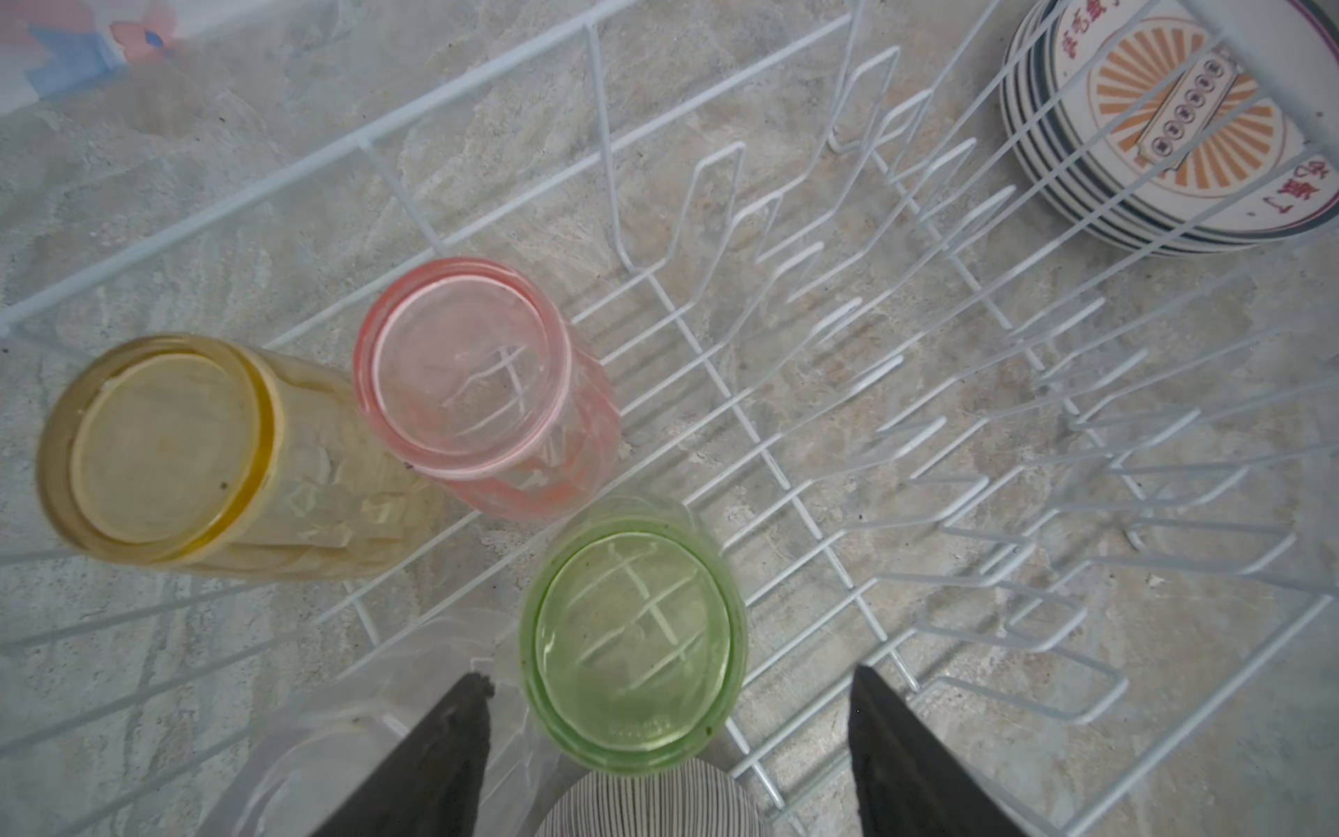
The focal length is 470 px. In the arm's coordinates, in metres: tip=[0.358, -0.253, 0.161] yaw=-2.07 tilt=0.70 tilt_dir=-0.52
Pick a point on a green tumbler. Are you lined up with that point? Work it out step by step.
Green tumbler: pixel (630, 638)
Spot straight below the gripper: (652, 661)
Offset right in the image ≈ -0.006 m
Offset up in the image ≈ 0.006 m
Image right, in the arm's axes = (cos(yaw), sin(yaw)) = (cos(-2.07), sin(-2.07)) = (-0.479, -0.878)
Image up, in the arm's axes = (-sin(yaw), cos(yaw)) = (0.878, -0.479)
Move = offset right * image right + offset up * image up = -0.006 * (-0.479, -0.878) + 0.006 * (0.878, -0.479) = (0.008, 0.002) m
Goal = tip + move = (0.358, -0.253) + (0.008, 0.002) = (0.366, -0.251) m
Length of the move = sqrt(0.008^2 + 0.002^2) = 0.008 m
Lined up (within 0.02 m)? 0.008 < 0.02, so yes
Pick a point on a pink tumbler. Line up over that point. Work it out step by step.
Pink tumbler: pixel (464, 370)
Spot straight below the gripper: (652, 661)
Offset right in the image ≈ -0.056 m
Offset up in the image ≈ 0.076 m
Image right, in the arm's axes = (cos(yaw), sin(yaw)) = (cos(-2.07), sin(-2.07)) = (-0.479, -0.878)
Image up, in the arm's axes = (-sin(yaw), cos(yaw)) = (0.878, -0.479)
Move = offset right * image right + offset up * image up = -0.056 * (-0.479, -0.878) + 0.076 * (0.878, -0.479) = (0.094, 0.013) m
Goal = tip + move = (0.358, -0.253) + (0.094, 0.013) = (0.452, -0.240) m
Length of the move = sqrt(0.094^2 + 0.013^2) = 0.095 m
Lined up before moving (within 0.02 m)? 0.095 >= 0.02, so no
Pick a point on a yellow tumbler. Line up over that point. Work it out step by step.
Yellow tumbler: pixel (167, 450)
Spot straight below the gripper: (652, 661)
Offset right in the image ≈ -0.138 m
Offset up in the image ≈ 0.055 m
Image right, in the arm's axes = (cos(yaw), sin(yaw)) = (cos(-2.07), sin(-2.07)) = (-0.479, -0.878)
Image up, in the arm's axes = (-sin(yaw), cos(yaw)) = (0.878, -0.479)
Move = offset right * image right + offset up * image up = -0.138 * (-0.479, -0.878) + 0.055 * (0.878, -0.479) = (0.114, 0.095) m
Goal = tip + move = (0.358, -0.253) + (0.114, 0.095) = (0.472, -0.158) m
Length of the move = sqrt(0.114^2 + 0.095^2) = 0.148 m
Lined up before moving (within 0.02 m)? 0.148 >= 0.02, so no
